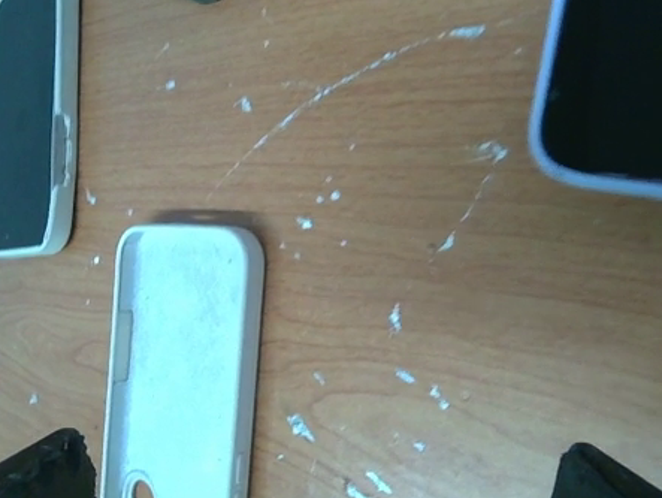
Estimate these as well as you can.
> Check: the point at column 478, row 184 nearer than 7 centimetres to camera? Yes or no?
no
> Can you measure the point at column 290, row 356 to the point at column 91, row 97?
17.5 centimetres
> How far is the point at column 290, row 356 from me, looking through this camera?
20.7 centimetres
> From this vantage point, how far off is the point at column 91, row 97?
28.9 centimetres
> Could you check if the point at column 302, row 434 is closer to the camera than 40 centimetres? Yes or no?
yes
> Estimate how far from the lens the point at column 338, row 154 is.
20.1 centimetres
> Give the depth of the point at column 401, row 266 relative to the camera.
18.4 centimetres
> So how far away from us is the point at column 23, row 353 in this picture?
31.3 centimetres
